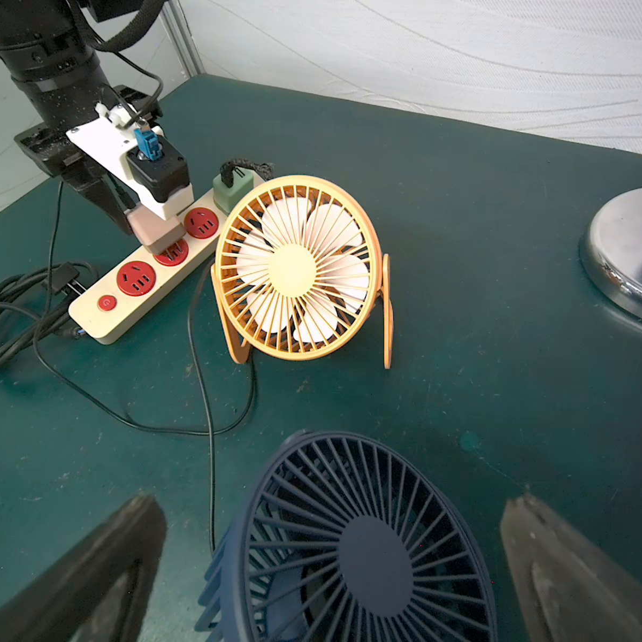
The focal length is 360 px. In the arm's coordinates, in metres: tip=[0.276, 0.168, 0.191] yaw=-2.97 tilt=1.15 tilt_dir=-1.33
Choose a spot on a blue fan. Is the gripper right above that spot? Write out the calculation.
Blue fan: at (356, 555)
Where the gripper would land: (351, 563)
Offset right in the picture ≈ 0.002 m
Offset up in the picture ≈ 0.004 m
Picture right, in the arm's axes = (cos(yaw), sin(yaw)) = (cos(-2.97), sin(-2.97)) = (-0.985, -0.171)
Picture up, in the arm's axes = (-sin(yaw), cos(yaw)) = (0.171, -0.985)
Move = offset right · picture right + offset up · picture up = 0.002 · (-0.985, -0.171) + 0.004 · (0.171, -0.985) = (-0.001, -0.004) m
Target = tip + move = (0.276, 0.168) + (-0.001, -0.004) = (0.275, 0.164) m
Length of the move = √((-0.001)² + (-0.004)²) = 0.004 m
Lined up (within 0.02 m)? 0.004 < 0.02, so yes
